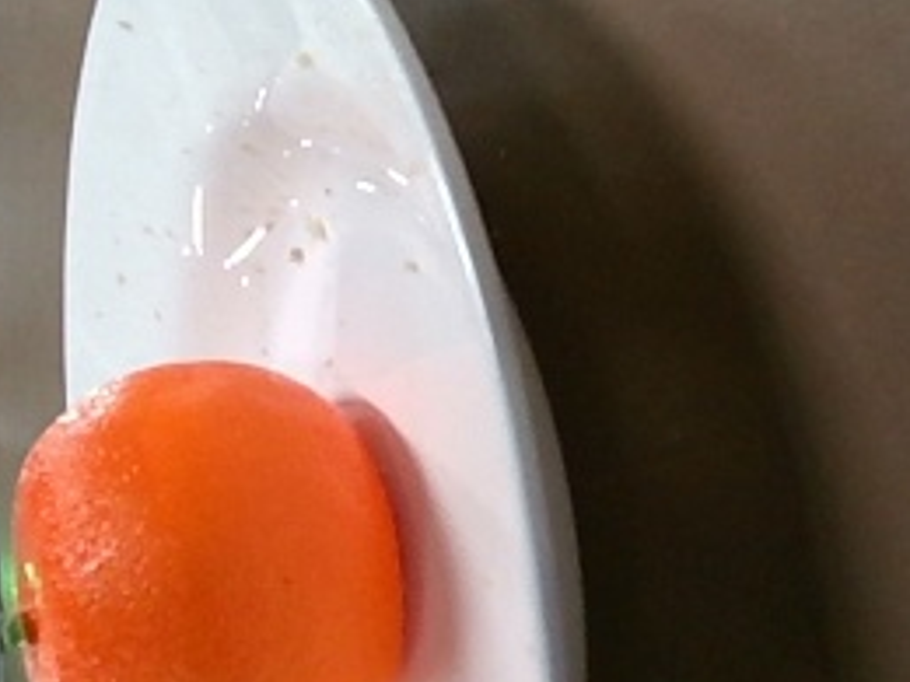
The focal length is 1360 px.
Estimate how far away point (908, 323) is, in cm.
13.1
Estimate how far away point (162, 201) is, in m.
0.273
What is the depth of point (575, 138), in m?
0.179
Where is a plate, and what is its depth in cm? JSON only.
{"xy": [271, 208], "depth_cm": 25.4}
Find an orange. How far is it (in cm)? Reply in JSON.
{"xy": [208, 533], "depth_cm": 19.9}
